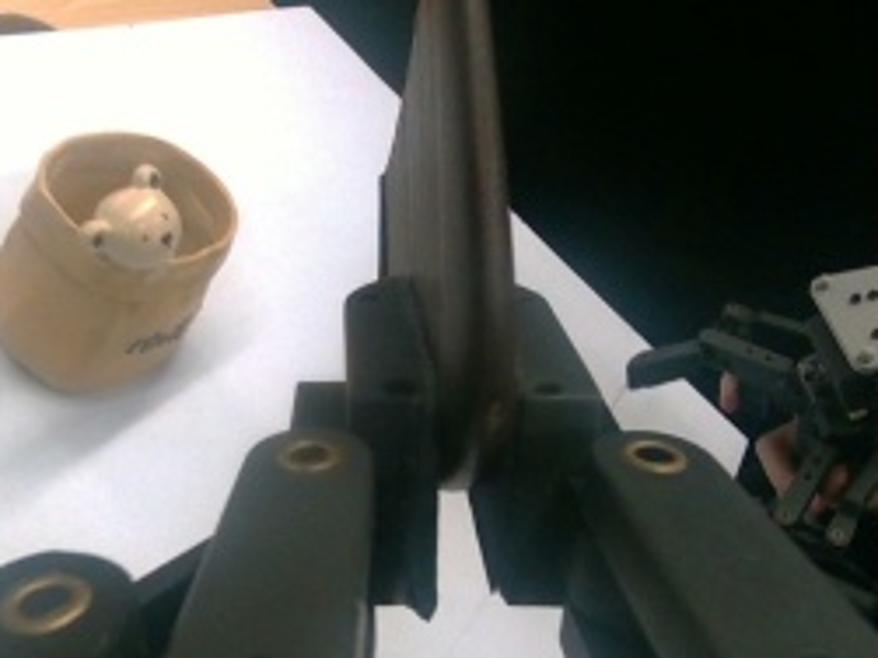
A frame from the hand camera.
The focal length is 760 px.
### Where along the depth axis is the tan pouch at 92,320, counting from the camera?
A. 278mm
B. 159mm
A

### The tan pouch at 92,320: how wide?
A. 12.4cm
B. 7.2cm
B

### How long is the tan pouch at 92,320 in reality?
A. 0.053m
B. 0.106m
B

